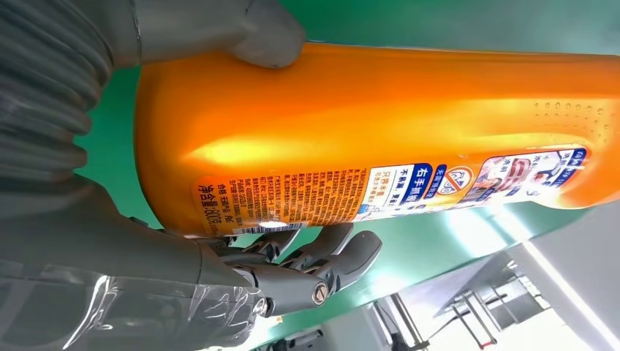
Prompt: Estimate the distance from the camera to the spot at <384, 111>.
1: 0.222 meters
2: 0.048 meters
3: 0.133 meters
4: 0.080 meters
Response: 3: 0.133 meters

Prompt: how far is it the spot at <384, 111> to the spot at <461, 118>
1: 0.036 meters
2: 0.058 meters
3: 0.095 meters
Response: 1: 0.036 meters

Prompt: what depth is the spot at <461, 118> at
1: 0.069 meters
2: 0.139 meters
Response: 2: 0.139 meters

